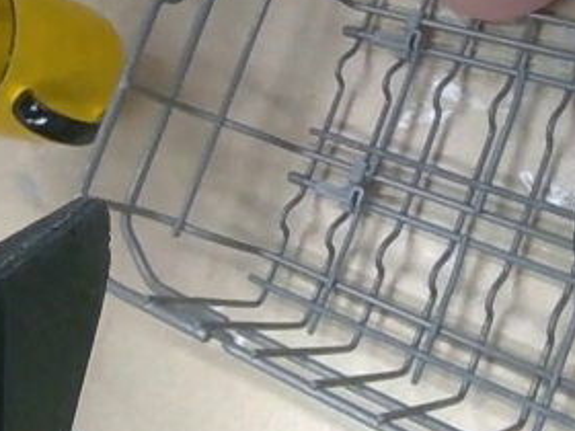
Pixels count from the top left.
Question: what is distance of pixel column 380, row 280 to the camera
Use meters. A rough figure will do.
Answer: That's 0.40 meters.

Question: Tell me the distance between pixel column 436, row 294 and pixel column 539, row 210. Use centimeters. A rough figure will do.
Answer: I'd say 6 centimeters.

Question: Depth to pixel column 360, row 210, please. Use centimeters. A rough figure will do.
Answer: It's 41 centimeters away.

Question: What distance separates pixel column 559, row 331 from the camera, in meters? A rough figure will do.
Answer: The camera is 0.36 meters from pixel column 559, row 331.

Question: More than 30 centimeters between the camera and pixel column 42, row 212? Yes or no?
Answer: yes

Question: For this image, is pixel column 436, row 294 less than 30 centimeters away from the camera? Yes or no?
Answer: no

